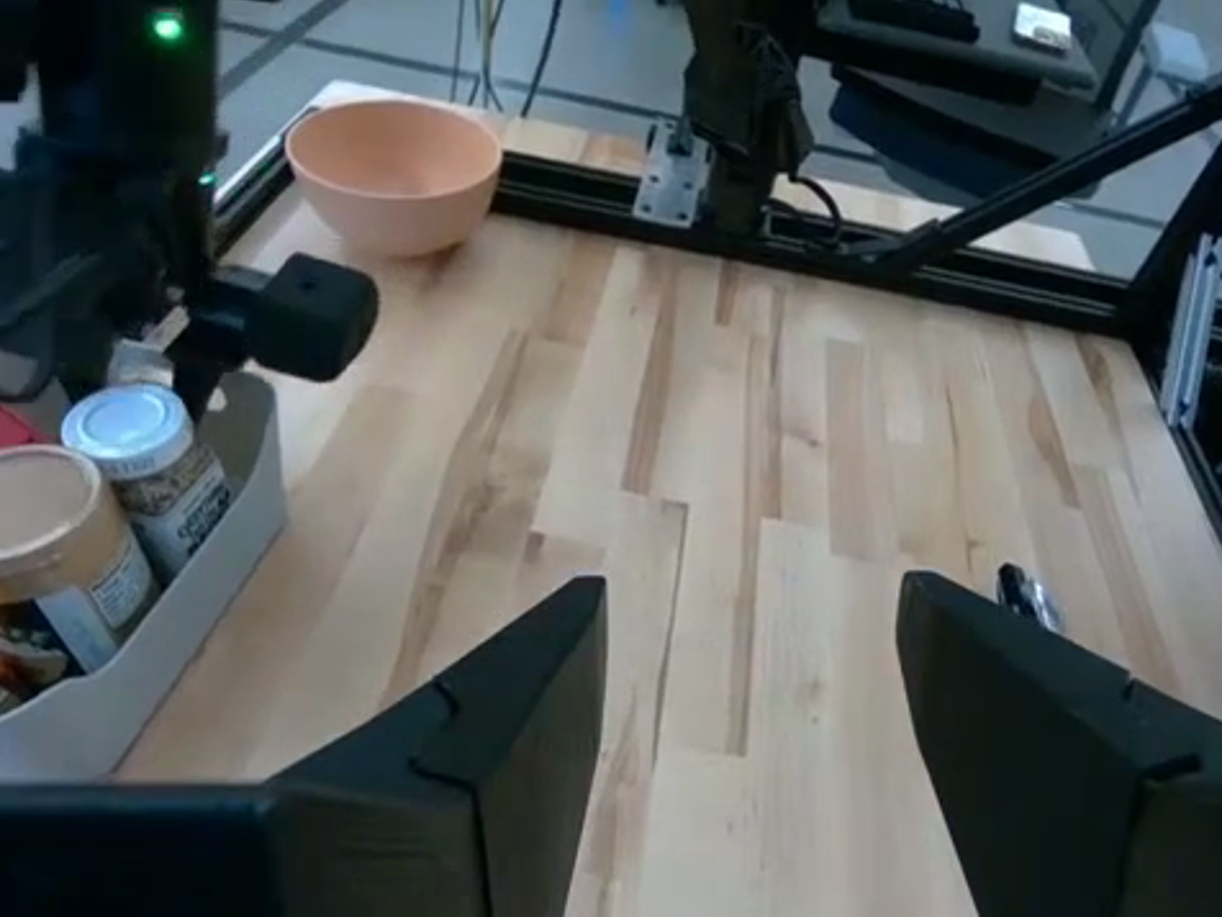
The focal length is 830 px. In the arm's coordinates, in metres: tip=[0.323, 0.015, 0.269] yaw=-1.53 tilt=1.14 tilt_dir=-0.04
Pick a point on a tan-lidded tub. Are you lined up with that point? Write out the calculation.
Tan-lidded tub: pixel (14, 527)
Spot straight below the gripper: below the image
Gap right in the image ≈ -0.224 m
Gap up in the image ≈ 0.126 m
Image right, in the arm's axes = (cos(yaw), sin(yaw)) = (cos(-1.53), sin(-1.53)) = (0.041, -0.999)
Image up, in the arm's axes = (-sin(yaw), cos(yaw)) = (0.999, 0.041)
Move = gap right × image right + gap up × image up = -0.224 × (0.041, -0.999) + 0.126 × (0.999, 0.041) = (0.117, 0.229) m
Target = tip + move = (0.323, 0.015) + (0.117, 0.229) = (0.440, 0.244) m
Distance to move = √(0.117² + 0.229²) = 0.257 m
Lined up (within 0.02 m)? 0.257 ≥ 0.02, so no
